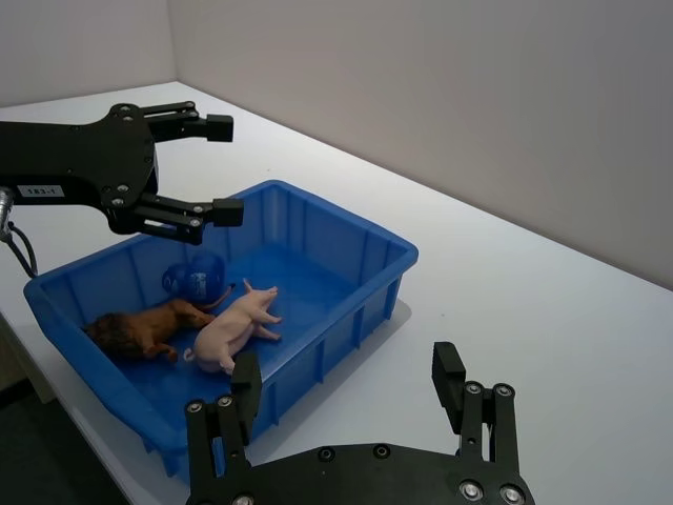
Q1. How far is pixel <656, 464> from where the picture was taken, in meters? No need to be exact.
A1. 0.29 m.

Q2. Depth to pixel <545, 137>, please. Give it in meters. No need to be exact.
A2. 0.48 m.

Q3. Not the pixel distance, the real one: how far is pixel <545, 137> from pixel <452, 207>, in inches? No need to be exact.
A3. 6 in.

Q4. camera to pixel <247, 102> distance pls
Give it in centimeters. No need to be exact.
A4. 81 cm.

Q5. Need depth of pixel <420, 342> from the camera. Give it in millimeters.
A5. 365 mm.

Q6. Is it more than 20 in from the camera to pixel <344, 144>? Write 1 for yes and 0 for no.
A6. 1

